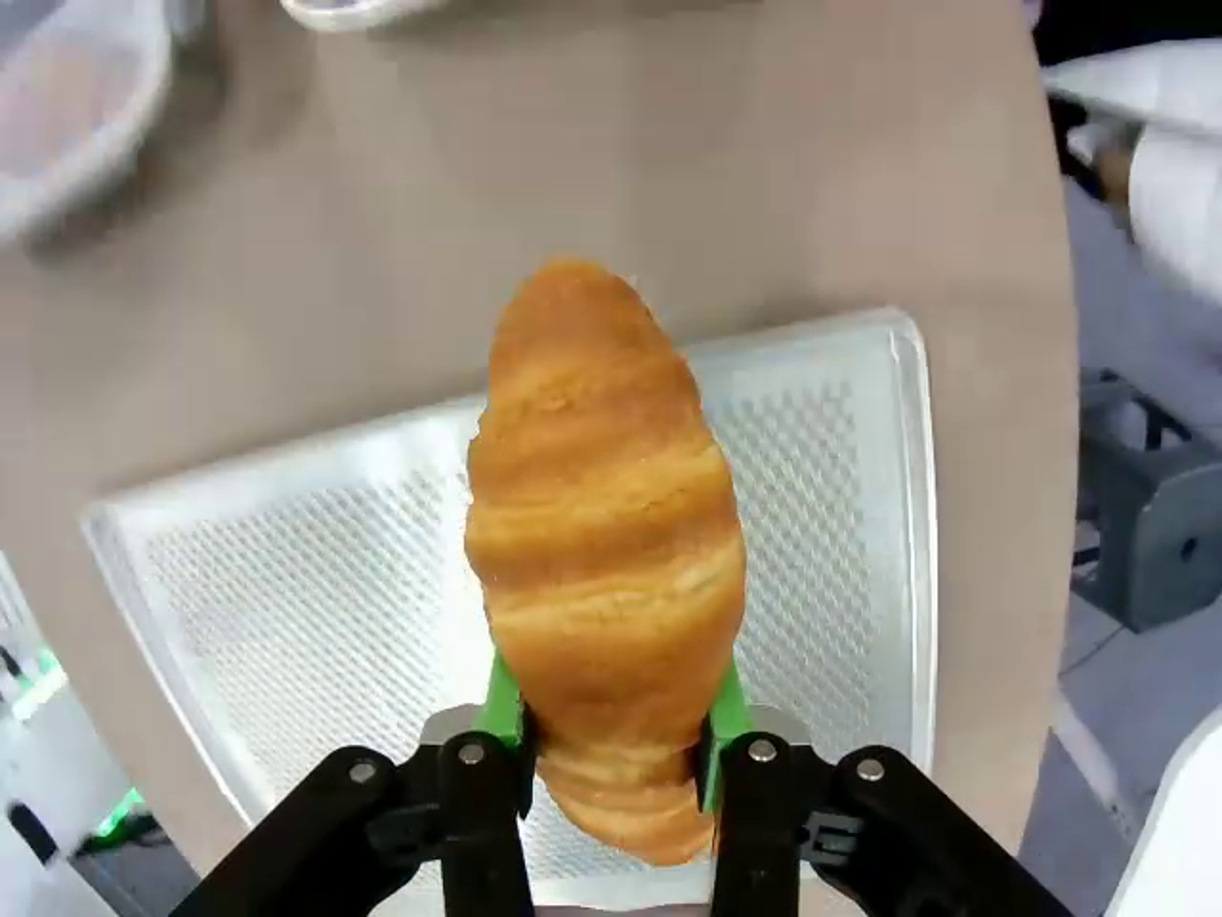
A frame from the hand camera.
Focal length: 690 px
The span of the bread from edge to edge is 0.048 m.
In the depth comparison of the bread and the tray, the closer one is the bread.
